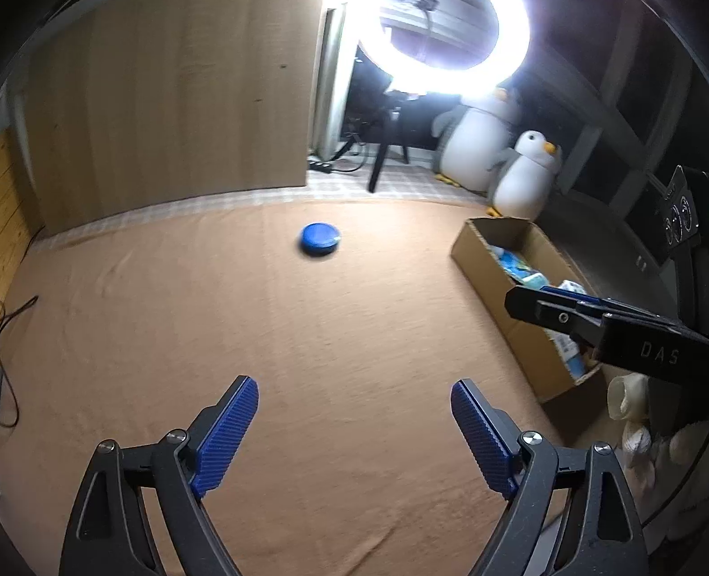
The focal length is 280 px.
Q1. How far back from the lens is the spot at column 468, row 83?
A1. 33.1 centimeters

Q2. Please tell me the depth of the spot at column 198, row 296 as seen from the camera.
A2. 27.7 centimeters

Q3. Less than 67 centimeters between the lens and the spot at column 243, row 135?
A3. Yes

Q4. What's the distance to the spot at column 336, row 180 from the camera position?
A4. 47.9 centimeters

